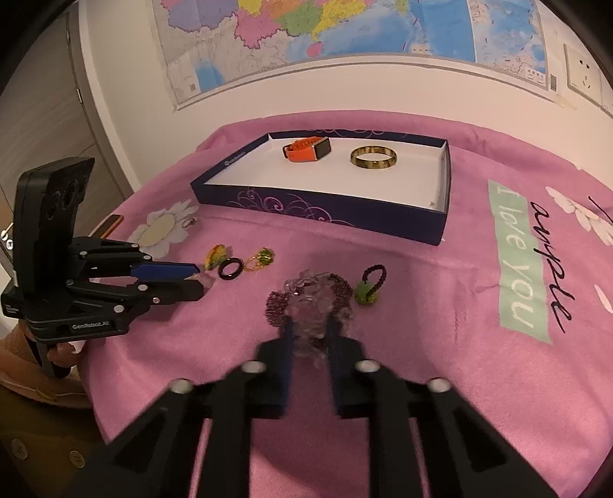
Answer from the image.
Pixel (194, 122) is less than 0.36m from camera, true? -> Nope
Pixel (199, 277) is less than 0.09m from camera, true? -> Nope
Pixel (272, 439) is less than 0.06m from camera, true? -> Nope
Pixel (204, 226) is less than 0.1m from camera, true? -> Nope
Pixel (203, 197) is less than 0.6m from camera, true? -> Yep
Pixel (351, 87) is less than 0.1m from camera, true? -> Nope
